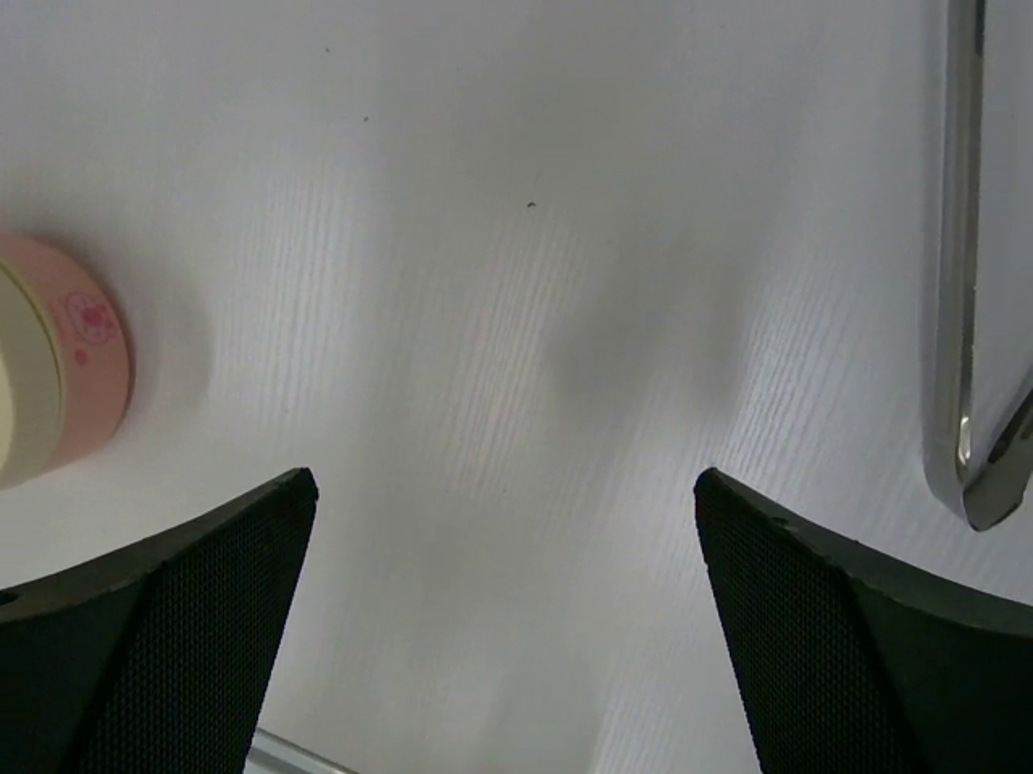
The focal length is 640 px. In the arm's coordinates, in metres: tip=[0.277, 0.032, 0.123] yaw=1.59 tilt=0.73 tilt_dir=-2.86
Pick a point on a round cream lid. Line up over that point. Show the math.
Round cream lid: pixel (29, 382)
Where the gripper would land: (566, 396)
Error right in the image ~ -0.207 m
Error up in the image ~ 0.005 m
Image right, in the arm's axes = (cos(yaw), sin(yaw)) = (cos(1.59), sin(1.59)) = (-0.019, 1.000)
Image up, in the arm's axes = (-sin(yaw), cos(yaw)) = (-1.000, -0.019)
Move = error right * image right + error up * image up = -0.207 * (-0.019, 1.000) + 0.005 * (-1.000, -0.019) = (-0.001, -0.207) m
Goal = tip + move = (0.277, 0.032) + (-0.001, -0.207) = (0.276, -0.175) m
Distance to move = sqrt((-0.001)**2 + (-0.207)**2) = 0.207 m
Lined up before moving (within 0.02 m)? 0.207 >= 0.02, so no
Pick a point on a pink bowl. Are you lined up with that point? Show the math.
Pink bowl: pixel (76, 313)
Where the gripper would land: (566, 396)
Error right in the image ~ -0.212 m
Error up in the image ~ 0.031 m
Image right, in the arm's axes = (cos(yaw), sin(yaw)) = (cos(1.59), sin(1.59)) = (-0.019, 1.000)
Image up, in the arm's axes = (-sin(yaw), cos(yaw)) = (-1.000, -0.019)
Move = error right * image right + error up * image up = -0.212 * (-0.019, 1.000) + 0.031 * (-1.000, -0.019) = (-0.027, -0.213) m
Goal = tip + move = (0.277, 0.032) + (-0.027, -0.213) = (0.250, -0.181) m
Distance to move = sqrt((-0.027)**2 + (-0.213)**2) = 0.215 m
Lined up (within 0.02 m)? 0.215 >= 0.02, so no
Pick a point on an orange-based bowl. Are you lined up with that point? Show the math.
Orange-based bowl: pixel (66, 378)
Where the gripper would land: (566, 396)
Error right in the image ~ -0.206 m
Error up in the image ~ 0.005 m
Image right, in the arm's axes = (cos(yaw), sin(yaw)) = (cos(1.59), sin(1.59)) = (-0.019, 1.000)
Image up, in the arm's axes = (-sin(yaw), cos(yaw)) = (-1.000, -0.019)
Move = error right * image right + error up * image up = -0.206 * (-0.019, 1.000) + 0.005 * (-1.000, -0.019) = (-0.001, -0.206) m
Goal = tip + move = (0.277, 0.032) + (-0.001, -0.206) = (0.276, -0.174) m
Distance to move = sqrt((-0.001)**2 + (-0.206)**2) = 0.206 m
Lined up (within 0.02 m)? 0.206 >= 0.02, so no
